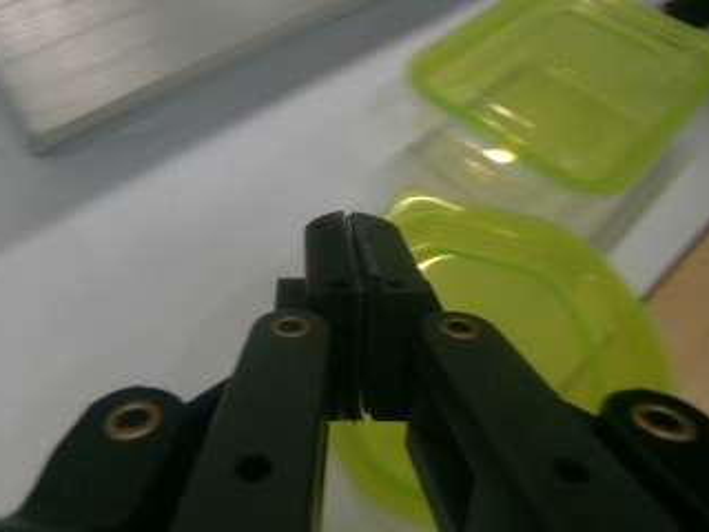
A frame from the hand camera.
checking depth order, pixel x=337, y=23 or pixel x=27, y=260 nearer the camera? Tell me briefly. Looks like pixel x=27, y=260.
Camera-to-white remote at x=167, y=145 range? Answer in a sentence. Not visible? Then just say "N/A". N/A
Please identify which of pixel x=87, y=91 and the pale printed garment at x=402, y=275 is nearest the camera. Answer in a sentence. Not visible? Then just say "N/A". N/A
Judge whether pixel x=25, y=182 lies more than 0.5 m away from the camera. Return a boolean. False
